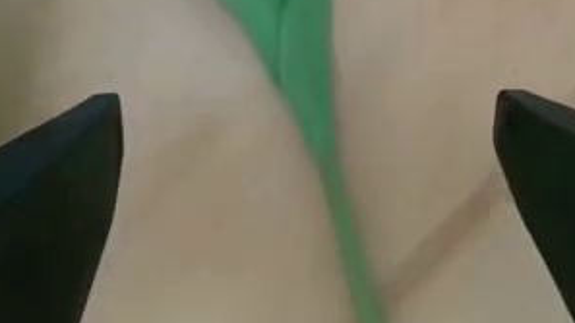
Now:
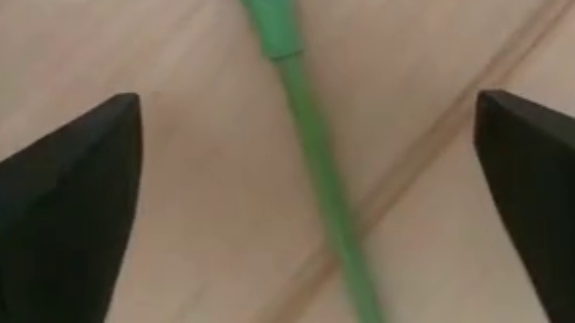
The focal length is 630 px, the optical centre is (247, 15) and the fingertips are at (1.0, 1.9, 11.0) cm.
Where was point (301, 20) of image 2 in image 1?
[341, 126]
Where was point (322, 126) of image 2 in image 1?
[356, 215]
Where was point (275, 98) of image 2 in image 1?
[315, 192]
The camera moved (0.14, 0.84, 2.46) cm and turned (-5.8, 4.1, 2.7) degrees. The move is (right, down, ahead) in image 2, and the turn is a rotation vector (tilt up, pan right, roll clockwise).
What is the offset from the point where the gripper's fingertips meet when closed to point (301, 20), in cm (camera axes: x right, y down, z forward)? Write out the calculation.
In image 1: (341, 126)
Lens distortion: small
Without the rotation = (341, 126) rotated by (5.8, -4.1, -2.7) degrees = (298, 57)
Parallax in y = 57 − 20 = 37 px
Pixels from centre = 57 − 15 = 42 px
Depth = (focal length × move down − pixels from centre × move ahead) / parallax = (630 × 0.84 − 42 × 2.46) / 37 = (529.2 − 103.32) / 37 = 425.88 / 37 = 11.5 cm
Right of the camera = (x − centre x) × depth / focal length = (301 − 247) × 11.5 / 630 = 1.0 cm
Down from the camera = (y − centre y) × depth / focal length = (20 − 15) × 11.5 / 630 = 0.1 cm
Offset = (right, down, depth) − fingertips = (1.0, 0.1, 11.5) − (1.0, 1.9, 11.0) = (0.0, -1.8, 0.5) cm
Between the fingers? maybe
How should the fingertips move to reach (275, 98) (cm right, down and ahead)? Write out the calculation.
In image 1: (315, 192)
Lens distortion: small
Without the rotation = (315, 192) rotated by (5.8, -4.1, -2.7) degrees = (275, 122)
Parallax in y = 122 − 98 = 24 px
Pixels from centre = 122 − 15 = 107 px
Depth = (focal length × move down − pixels from centre × move ahead) / parallax = (630 × 0.84 − 107 × 2.46) / 24 = (529.2 − 263.22) / 24 = 265.98 / 24 = 11.1 cm
Right of the camera = (x − centre x) × depth / focal length = (275 − 247) × 11.1 / 630 = 0.5 cm
Down from the camera = (y − centre y) × depth / focal length = (98 − 15) × 11.1 / 630 = 1.5 cm
Offset = (right, down, depth) − fingertips = (0.5, 1.5, 11.1) − (1.0, 1.9, 11.0) = (-0.5, -0.4, 0.1) cm
Between the fingers? yes
